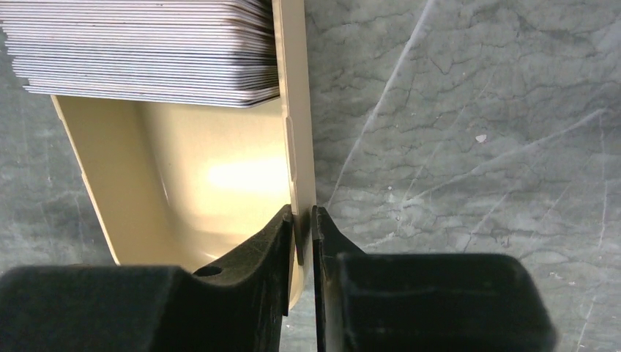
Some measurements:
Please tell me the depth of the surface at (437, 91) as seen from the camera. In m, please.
Around 0.140 m.
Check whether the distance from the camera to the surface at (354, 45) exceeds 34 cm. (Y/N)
N
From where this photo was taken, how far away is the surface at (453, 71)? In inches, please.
Depth: 5.3 in.
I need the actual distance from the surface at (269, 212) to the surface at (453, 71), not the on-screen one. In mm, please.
116 mm
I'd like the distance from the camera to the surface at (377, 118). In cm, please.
The camera is 15.0 cm from the surface at (377, 118).
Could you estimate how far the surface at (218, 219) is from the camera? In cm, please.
Its depth is about 18.9 cm.
